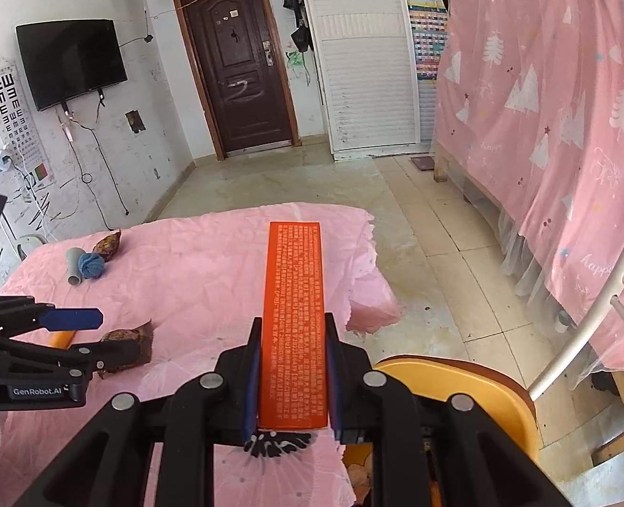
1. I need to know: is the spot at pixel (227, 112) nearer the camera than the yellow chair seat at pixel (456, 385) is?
No.
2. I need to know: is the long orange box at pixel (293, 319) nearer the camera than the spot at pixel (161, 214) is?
Yes.
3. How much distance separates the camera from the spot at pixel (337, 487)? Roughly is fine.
Around 12 cm.
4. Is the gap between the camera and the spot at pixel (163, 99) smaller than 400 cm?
Yes.
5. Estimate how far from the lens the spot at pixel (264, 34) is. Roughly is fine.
Around 217 cm.
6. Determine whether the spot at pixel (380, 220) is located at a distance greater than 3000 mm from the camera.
No.
